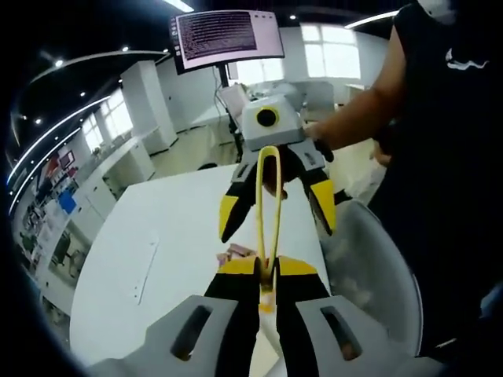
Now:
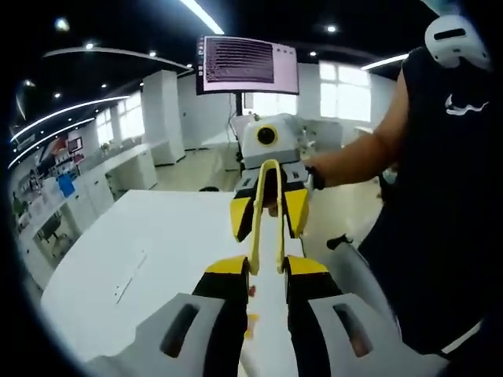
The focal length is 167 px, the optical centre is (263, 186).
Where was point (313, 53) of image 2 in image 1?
[292, 17]
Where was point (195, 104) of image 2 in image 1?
[178, 85]
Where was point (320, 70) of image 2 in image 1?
[302, 32]
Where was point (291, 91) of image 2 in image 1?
[276, 54]
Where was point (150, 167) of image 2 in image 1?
[145, 158]
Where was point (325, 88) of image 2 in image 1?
[310, 49]
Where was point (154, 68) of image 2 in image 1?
[130, 62]
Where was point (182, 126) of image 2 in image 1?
[170, 110]
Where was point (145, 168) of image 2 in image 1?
[140, 160]
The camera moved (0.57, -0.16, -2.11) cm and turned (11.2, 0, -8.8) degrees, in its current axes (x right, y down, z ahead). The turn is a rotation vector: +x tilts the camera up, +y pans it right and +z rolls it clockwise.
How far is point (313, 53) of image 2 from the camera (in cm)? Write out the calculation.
Match in image 1: (292, 17)
Lens distortion: too large to triangulate
Depth ~ 293.3 cm
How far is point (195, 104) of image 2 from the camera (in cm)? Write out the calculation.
Match in image 1: (178, 85)
Lens distortion: too large to triangulate
Depth ~ 419.4 cm
